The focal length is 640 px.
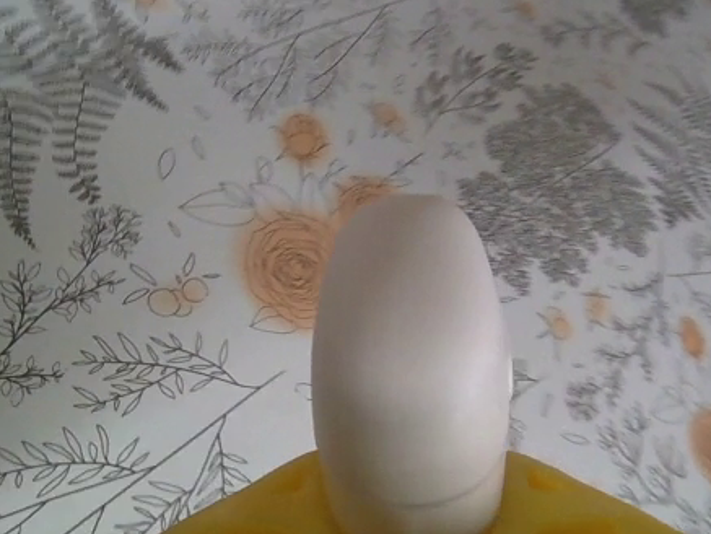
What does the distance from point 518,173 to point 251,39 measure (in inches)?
5.36

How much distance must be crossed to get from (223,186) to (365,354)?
0.177 m

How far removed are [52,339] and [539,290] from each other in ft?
0.626

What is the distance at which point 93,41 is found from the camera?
0.741 ft

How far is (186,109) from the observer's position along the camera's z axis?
232 mm

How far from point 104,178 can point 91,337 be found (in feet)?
0.174

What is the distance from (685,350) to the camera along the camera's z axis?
307 millimetres

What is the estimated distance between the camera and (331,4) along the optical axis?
289 millimetres

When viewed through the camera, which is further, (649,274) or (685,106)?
(685,106)

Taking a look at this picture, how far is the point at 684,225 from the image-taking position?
35.0cm

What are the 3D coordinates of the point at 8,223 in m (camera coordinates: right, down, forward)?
(-0.100, -0.013, 0.190)

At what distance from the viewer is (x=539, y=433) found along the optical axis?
0.808 ft

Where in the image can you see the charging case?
[412, 357]

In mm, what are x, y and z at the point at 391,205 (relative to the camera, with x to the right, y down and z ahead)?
(4, -7, 76)

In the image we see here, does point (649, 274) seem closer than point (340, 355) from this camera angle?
No

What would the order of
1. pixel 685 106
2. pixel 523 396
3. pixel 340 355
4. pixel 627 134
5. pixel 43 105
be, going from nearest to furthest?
pixel 340 355
pixel 43 105
pixel 523 396
pixel 627 134
pixel 685 106

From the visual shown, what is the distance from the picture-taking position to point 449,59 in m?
0.311

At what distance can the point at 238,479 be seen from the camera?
0.624 ft
